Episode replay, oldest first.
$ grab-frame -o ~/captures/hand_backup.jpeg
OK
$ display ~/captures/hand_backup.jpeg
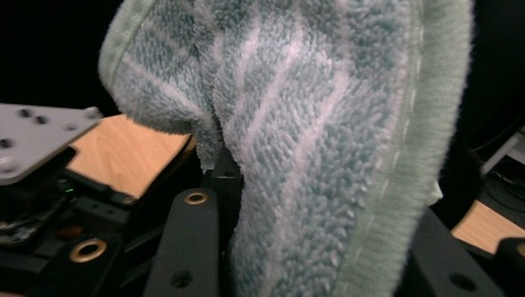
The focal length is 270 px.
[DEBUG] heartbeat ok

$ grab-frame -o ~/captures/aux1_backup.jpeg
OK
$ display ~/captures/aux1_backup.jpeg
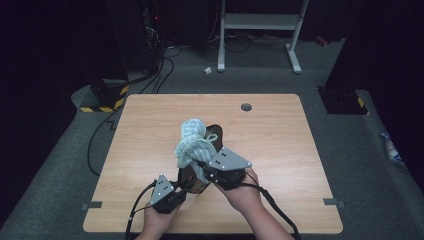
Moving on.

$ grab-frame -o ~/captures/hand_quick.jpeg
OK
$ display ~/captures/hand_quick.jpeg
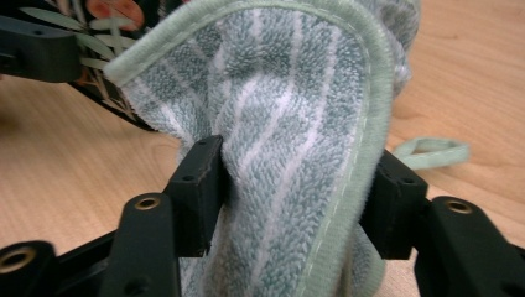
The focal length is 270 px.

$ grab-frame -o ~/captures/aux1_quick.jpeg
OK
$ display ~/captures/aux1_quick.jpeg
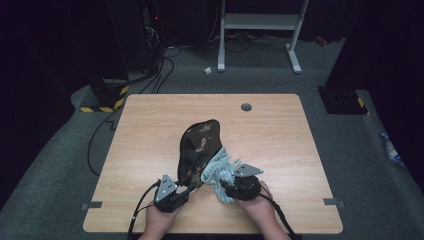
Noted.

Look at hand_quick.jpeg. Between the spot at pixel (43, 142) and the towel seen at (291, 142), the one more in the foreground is the towel seen at (291, 142).
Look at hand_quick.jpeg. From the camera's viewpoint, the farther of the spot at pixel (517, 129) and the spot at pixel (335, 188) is the spot at pixel (517, 129).
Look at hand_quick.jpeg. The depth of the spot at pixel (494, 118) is 0.168 m.
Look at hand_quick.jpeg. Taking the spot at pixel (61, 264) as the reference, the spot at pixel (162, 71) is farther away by 0.033 m.
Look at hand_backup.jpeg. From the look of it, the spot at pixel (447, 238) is 0.065 m from the camera.
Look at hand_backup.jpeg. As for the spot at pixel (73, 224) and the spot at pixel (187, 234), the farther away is the spot at pixel (73, 224).
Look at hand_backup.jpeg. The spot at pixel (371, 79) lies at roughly 0.060 m from the camera.
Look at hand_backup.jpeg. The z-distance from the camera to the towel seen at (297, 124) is 0.067 m.
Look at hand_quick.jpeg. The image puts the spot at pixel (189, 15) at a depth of 0.086 m.
